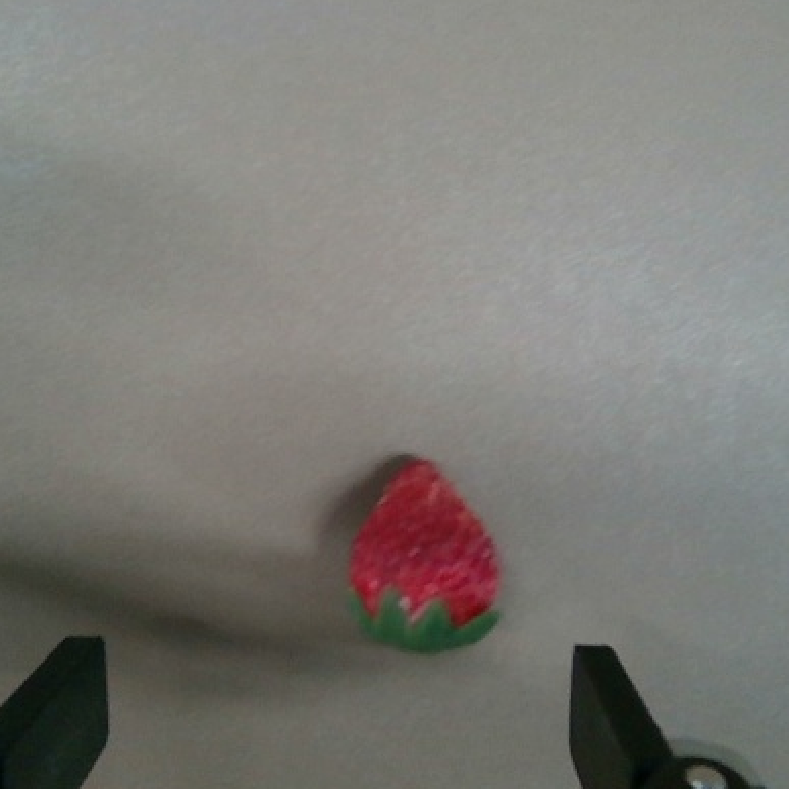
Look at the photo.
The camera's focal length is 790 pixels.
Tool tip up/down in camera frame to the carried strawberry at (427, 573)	up
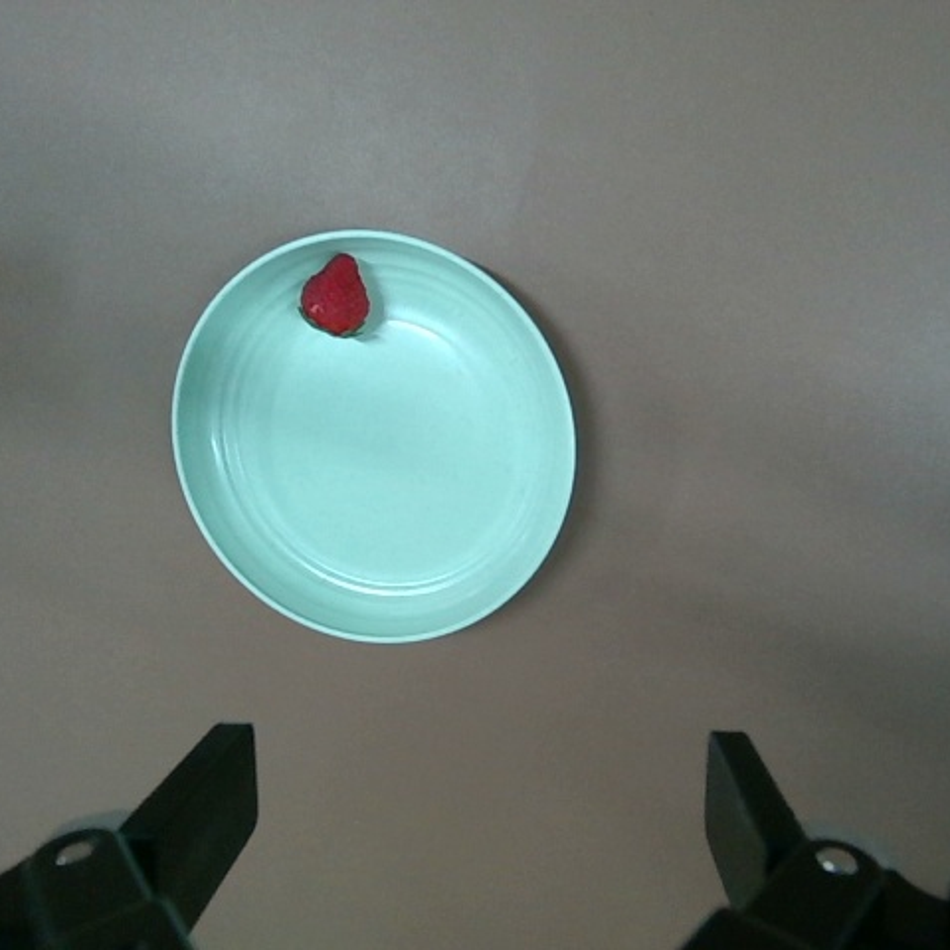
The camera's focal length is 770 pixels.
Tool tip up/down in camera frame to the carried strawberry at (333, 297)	up
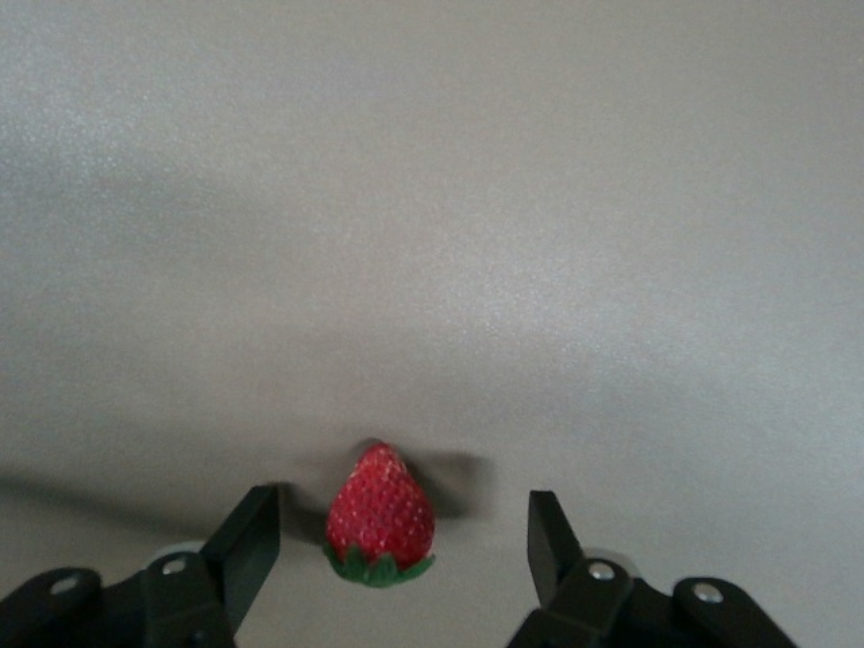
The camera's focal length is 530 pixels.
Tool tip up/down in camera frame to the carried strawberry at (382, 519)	up
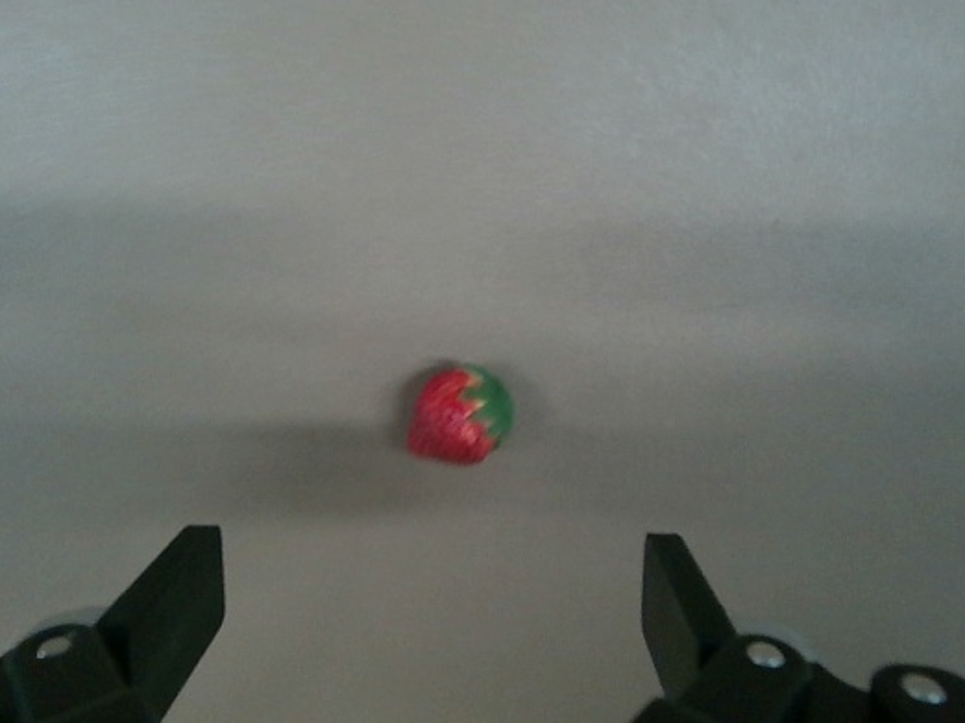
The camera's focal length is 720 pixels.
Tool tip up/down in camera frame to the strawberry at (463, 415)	up
